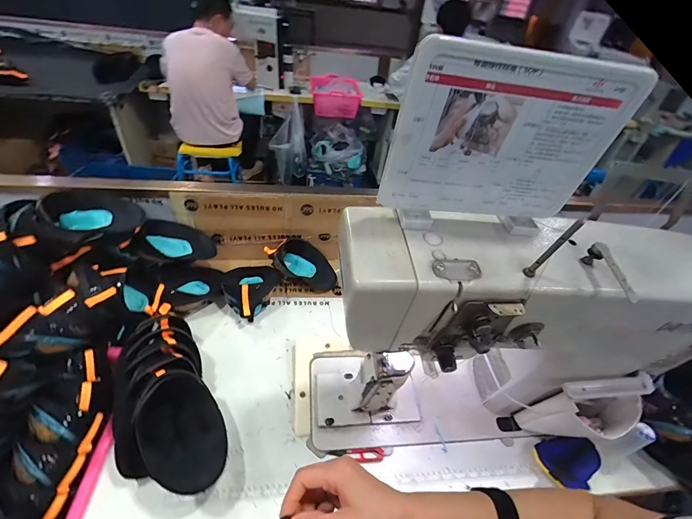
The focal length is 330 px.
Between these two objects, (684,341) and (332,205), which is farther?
(332,205)

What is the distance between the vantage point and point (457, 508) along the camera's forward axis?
1.068 ft

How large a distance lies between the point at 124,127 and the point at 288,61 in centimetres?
119.6

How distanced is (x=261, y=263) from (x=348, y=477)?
2.290ft

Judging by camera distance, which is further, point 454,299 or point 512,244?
point 512,244

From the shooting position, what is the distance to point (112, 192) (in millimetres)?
741

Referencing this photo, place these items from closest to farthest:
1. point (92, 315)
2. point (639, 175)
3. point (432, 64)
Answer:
point (432, 64), point (639, 175), point (92, 315)

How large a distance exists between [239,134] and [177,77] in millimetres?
437

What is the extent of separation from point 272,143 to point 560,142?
222.2 centimetres

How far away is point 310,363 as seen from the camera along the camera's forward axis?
70.5cm

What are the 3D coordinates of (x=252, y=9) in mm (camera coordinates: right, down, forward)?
(-565, -1502, 1996)

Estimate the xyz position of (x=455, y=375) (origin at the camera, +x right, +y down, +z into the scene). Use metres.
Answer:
(0.242, 0.256, 0.730)

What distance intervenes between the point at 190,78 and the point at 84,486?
1883mm

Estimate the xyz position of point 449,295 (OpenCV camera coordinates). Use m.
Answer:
(0.103, 0.036, 0.331)

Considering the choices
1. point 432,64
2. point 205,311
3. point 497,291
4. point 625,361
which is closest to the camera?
point 432,64

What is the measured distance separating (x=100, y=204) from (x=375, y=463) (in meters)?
0.774

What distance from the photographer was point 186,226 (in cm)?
87.4

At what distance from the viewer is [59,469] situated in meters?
0.497

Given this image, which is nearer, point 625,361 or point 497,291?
point 497,291

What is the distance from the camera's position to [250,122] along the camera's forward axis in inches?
93.45

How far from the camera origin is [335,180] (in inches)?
97.06

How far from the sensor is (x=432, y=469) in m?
0.604

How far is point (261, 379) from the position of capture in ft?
2.265
